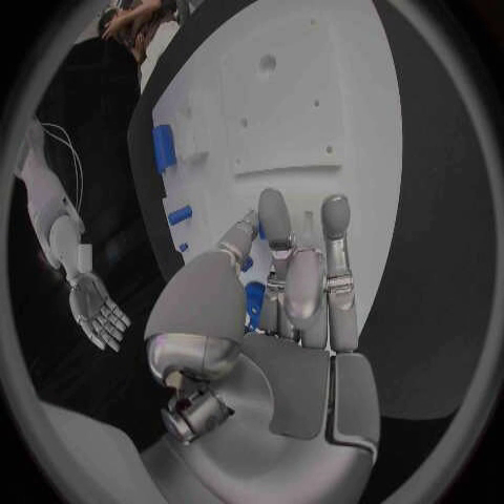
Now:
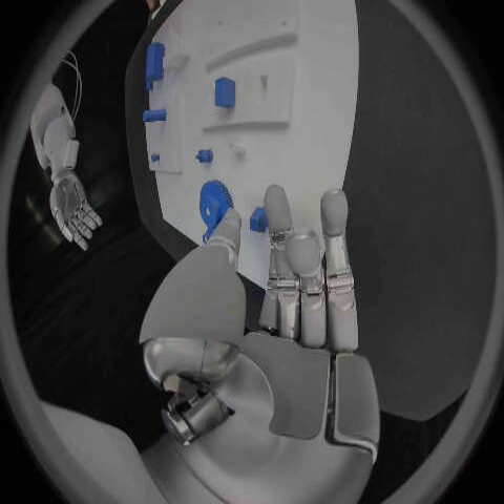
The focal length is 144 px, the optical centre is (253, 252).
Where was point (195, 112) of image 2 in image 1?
[227, 218]
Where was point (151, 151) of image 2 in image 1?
[176, 237]
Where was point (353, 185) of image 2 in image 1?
[385, 292]
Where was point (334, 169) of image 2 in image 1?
[371, 286]
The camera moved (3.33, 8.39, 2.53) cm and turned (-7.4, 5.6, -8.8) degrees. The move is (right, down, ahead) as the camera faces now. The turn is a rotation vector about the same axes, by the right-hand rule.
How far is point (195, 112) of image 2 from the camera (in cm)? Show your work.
Match in image 1: (227, 218)
Lens distortion: too large to triangulate
Estimated depth ≈ 14.9 cm
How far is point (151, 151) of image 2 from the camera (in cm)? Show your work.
Match in image 1: (176, 237)
Lens distortion: too large to triangulate
Estimated depth ≈ 23.5 cm
